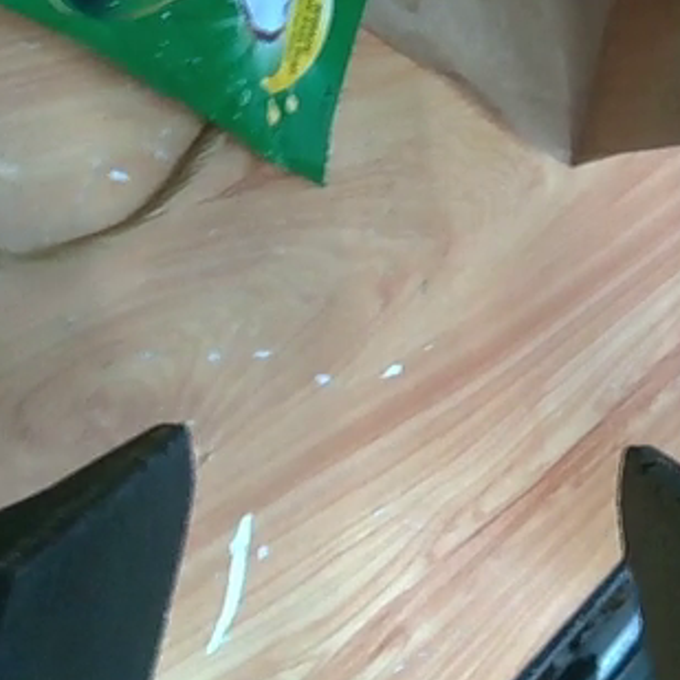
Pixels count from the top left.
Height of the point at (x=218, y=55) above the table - 2.0 centimeters
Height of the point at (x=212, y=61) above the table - 1.9 centimeters
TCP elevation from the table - 6.5 centimeters
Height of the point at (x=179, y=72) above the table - 1.6 centimeters
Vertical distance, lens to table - 16.2 centimeters
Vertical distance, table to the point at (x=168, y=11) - 2.3 centimeters
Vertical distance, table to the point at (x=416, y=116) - 0.0 centimeters
